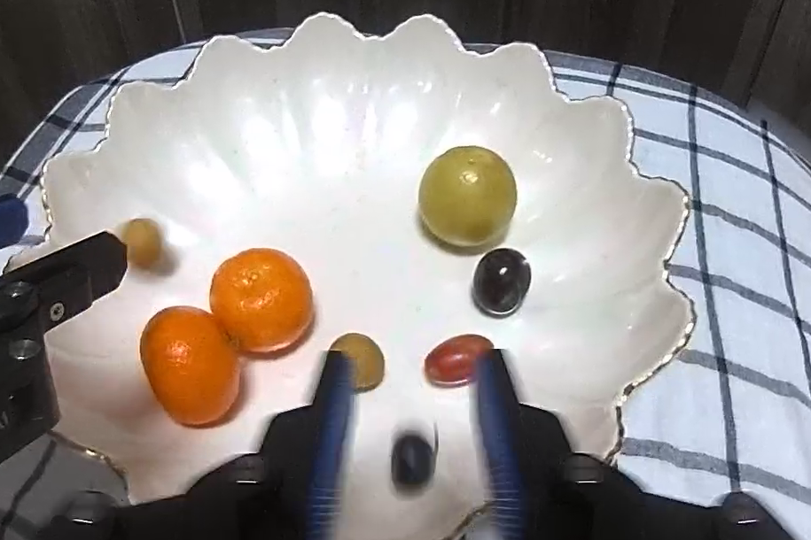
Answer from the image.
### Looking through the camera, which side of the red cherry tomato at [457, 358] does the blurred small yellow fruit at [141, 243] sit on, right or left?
Left

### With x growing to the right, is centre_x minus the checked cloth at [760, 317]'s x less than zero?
Yes

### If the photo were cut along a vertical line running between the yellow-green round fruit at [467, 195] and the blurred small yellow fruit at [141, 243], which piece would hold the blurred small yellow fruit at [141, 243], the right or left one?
Left

